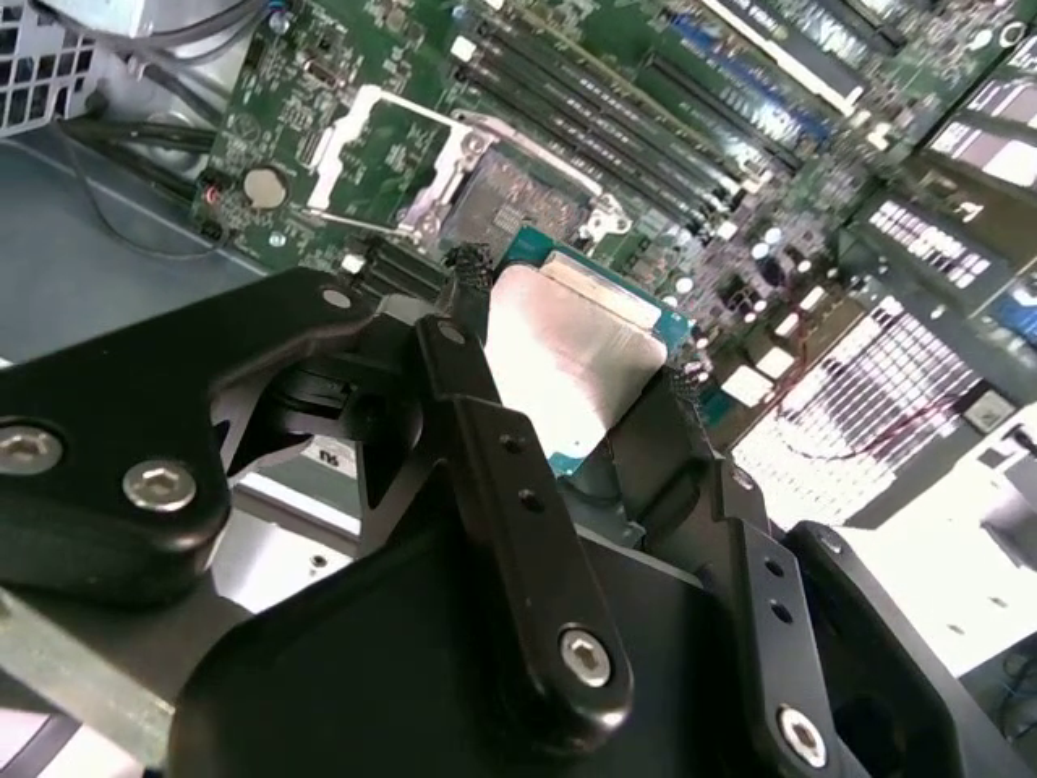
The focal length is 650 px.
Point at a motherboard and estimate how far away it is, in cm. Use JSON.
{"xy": [686, 141], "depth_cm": 30.3}
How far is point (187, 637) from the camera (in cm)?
6.0
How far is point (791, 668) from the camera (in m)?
0.074
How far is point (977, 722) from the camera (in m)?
0.082
